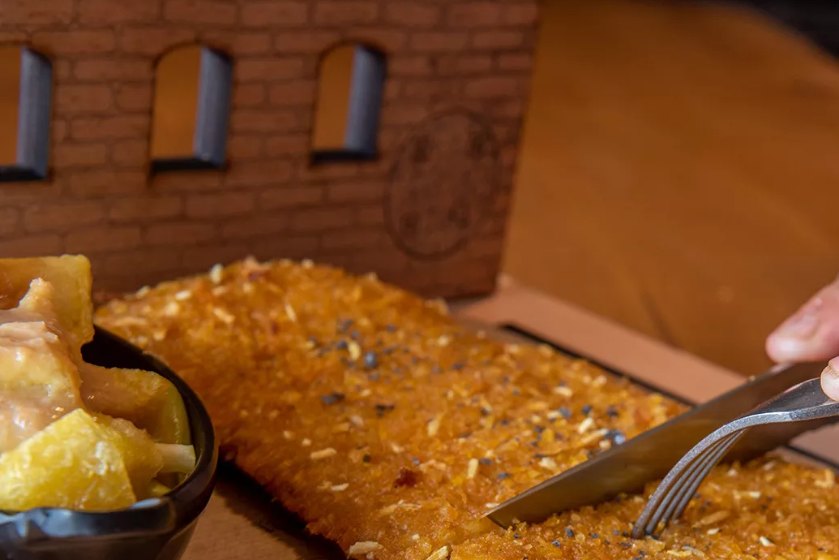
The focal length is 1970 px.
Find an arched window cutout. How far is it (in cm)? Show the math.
Pixel: (5, 114)
Edges: (0, 181), (9, 45)
Size in pixels = √((9 − 0)² + (181 − 45)²) = 136 px
Real size ≈ 4.5 cm
Depth = focal length × real size ÷ size in pixels = 1970 × 4.5 ÷ 136 = 65.2 cm
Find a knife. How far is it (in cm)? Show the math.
Pixel: (657, 450)
Edges: (495, 522), (822, 369)
Size in pixels = √((822 − 495)² + (522 − 369)²) = 361 px
Real size ≈ 8.4 cm
Depth = focal length × real size ÷ size in pixels = 1970 × 8.4 ÷ 361 = 45.8 cm
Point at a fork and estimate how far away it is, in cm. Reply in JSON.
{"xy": [803, 420], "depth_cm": 44.5}
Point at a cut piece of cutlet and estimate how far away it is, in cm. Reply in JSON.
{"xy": [490, 437], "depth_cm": 47.4}
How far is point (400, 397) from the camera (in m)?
0.485
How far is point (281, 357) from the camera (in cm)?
49.2
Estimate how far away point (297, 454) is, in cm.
45.8
